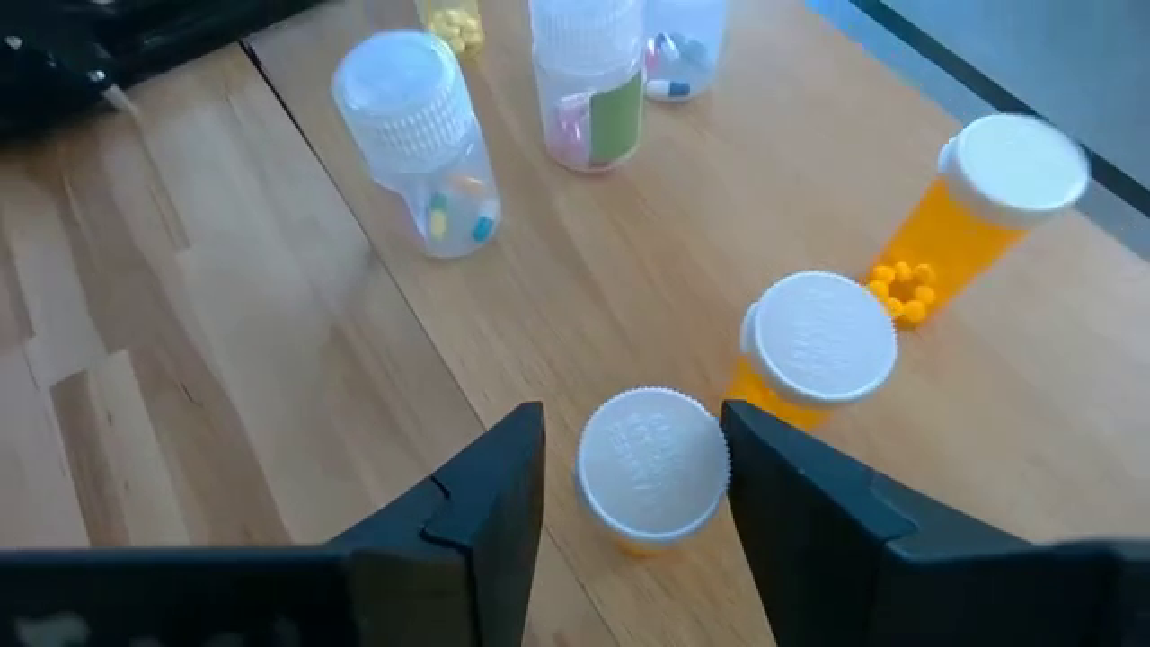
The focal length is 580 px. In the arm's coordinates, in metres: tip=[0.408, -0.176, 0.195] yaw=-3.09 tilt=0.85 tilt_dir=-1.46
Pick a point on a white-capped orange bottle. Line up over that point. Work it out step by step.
White-capped orange bottle: pixel (654, 462)
Going straight down, the gripper lands at: (642, 421)
Gap right in the picture: about 0.001 m
Gap up in the picture: about -0.010 m
Picture right, in the arm's axes = (cos(yaw), sin(yaw)) = (cos(-3.09), sin(-3.09)) = (-0.999, -0.052)
Picture up, in the arm's axes = (-sin(yaw), cos(yaw)) = (0.052, -0.999)
Move = gap right * picture right + gap up * picture up = 0.001 * (-0.999, -0.052) + (-0.010) * (0.052, -0.999) = (-0.002, 0.010) m
Target = tip + move = (0.408, -0.176) + (-0.002, 0.010) = (0.406, -0.166) m
Length of the move = sqrt((-0.002)^2 + 0.010^2) = 0.010 m
Already lined up (within 0.02 m)? 0.010 < 0.02, so yes
